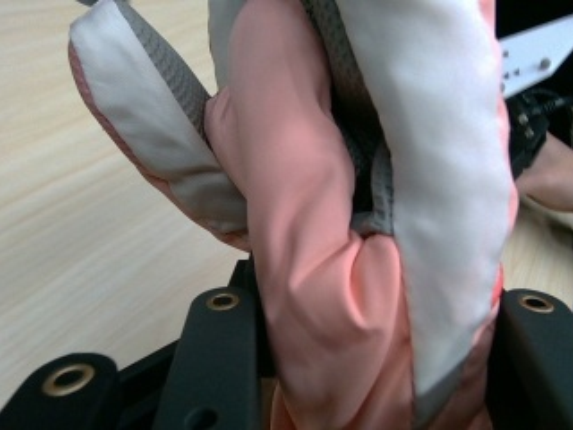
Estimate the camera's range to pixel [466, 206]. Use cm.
6.0 centimeters
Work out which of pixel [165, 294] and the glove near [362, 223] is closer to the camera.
the glove near [362, 223]
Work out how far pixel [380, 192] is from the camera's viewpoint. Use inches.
2.6 inches
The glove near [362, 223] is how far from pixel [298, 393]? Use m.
0.033 meters
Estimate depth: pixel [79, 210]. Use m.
0.246 meters
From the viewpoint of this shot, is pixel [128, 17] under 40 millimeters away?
no
